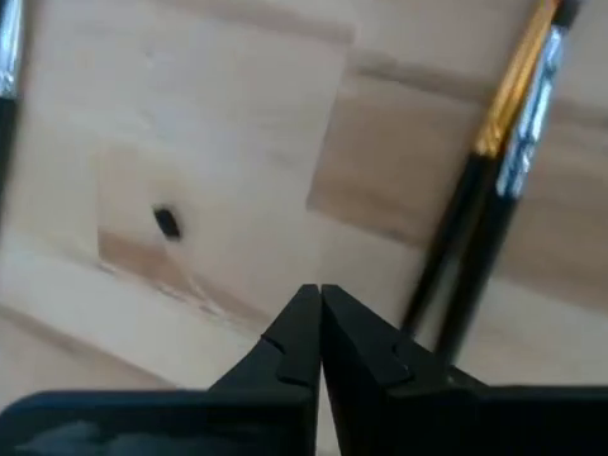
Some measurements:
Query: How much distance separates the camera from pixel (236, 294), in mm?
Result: Around 121 mm.
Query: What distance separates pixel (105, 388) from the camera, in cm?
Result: Around 16.4 cm.
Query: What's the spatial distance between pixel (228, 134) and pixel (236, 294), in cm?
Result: They're about 4.7 cm apart.
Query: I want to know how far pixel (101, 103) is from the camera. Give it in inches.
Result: Roughly 4.3 in from the viewpoint.
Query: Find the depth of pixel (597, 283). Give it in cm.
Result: Close to 9.1 cm.
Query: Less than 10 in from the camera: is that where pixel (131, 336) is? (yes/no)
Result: Yes.
